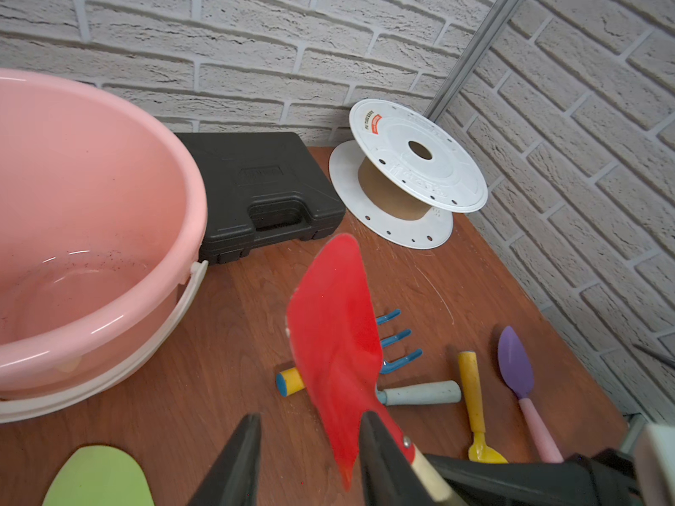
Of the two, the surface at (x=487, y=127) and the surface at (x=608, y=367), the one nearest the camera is the surface at (x=608, y=367).
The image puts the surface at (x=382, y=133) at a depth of 543 millimetres.
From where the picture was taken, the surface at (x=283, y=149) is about 460 millimetres away.
